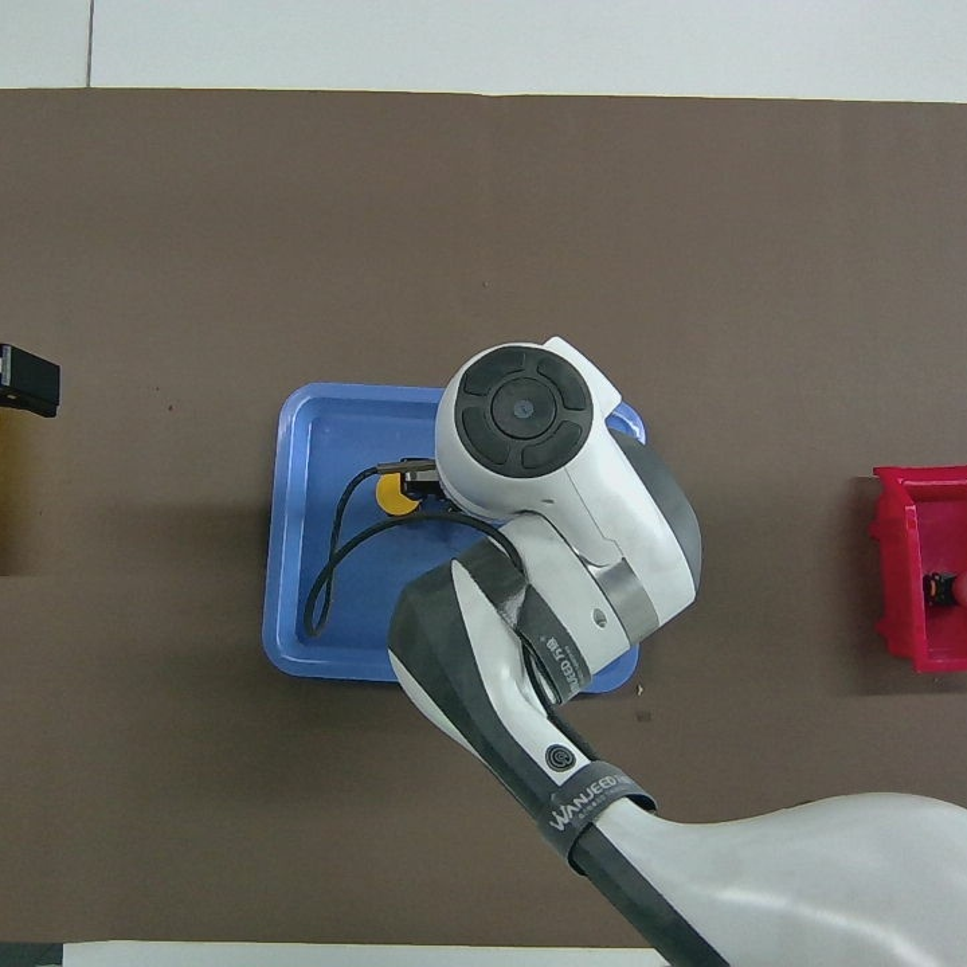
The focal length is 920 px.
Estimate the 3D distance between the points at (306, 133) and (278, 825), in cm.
64.8
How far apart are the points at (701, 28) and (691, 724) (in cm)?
67.5
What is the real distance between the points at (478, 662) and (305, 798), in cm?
43.4
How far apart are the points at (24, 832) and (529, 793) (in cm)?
59.4
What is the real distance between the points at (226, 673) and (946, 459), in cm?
69.1
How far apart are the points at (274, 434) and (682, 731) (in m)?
0.462
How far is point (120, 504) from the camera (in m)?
0.853
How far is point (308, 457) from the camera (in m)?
0.854
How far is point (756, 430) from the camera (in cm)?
86.3
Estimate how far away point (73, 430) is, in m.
0.853
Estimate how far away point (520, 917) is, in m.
0.813
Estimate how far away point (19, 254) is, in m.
0.882
